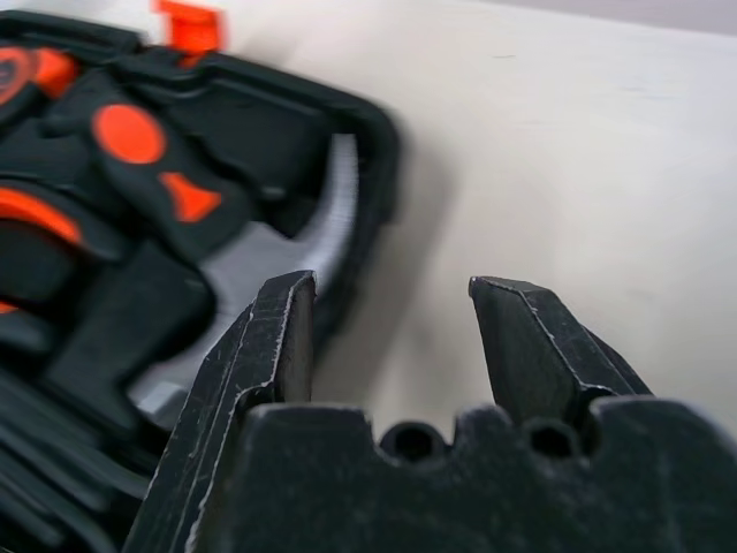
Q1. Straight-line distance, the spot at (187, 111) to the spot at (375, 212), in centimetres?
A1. The distance is about 9 centimetres.

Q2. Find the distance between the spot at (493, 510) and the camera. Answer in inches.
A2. 2 inches, roughly.

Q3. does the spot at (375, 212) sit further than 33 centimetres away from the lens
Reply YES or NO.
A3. NO.

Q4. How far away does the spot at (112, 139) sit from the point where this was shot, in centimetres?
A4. 17 centimetres from the camera.

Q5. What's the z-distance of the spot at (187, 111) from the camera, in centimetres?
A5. Roughly 18 centimetres from the viewpoint.

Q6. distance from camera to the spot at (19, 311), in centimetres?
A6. Depth: 15 centimetres.

